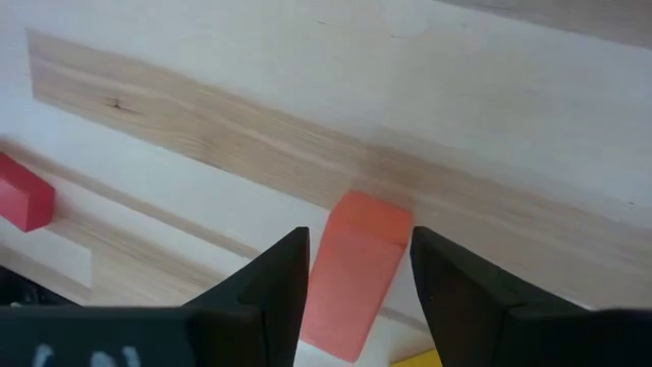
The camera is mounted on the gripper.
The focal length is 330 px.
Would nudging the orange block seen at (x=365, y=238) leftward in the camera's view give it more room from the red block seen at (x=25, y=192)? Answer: no
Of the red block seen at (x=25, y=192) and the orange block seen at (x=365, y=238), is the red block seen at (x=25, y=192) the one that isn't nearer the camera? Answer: yes
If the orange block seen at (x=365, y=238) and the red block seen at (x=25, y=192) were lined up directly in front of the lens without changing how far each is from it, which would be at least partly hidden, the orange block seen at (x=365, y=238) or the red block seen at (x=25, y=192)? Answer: the red block
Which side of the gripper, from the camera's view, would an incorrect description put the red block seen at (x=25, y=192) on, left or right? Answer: right
